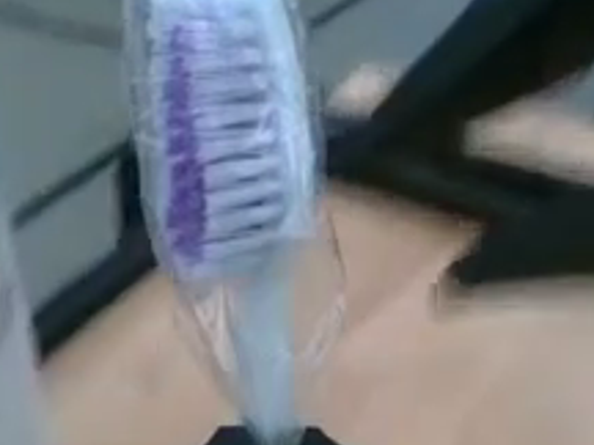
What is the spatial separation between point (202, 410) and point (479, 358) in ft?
0.488

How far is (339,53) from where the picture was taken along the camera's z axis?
2.948 m

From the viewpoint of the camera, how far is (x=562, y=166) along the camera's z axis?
24.53 inches

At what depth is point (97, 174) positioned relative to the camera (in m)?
2.356

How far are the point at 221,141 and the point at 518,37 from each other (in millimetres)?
95

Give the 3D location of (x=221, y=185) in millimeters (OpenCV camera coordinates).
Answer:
(-9, -4, 104)

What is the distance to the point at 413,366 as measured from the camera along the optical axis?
468mm

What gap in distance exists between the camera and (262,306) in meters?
0.103

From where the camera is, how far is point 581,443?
42.7cm

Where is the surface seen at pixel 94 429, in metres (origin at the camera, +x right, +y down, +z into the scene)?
(-0.099, 0.101, 0.420)

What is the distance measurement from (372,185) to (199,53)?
19.92 inches

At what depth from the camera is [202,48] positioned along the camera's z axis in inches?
4.11

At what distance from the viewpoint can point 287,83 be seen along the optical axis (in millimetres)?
106
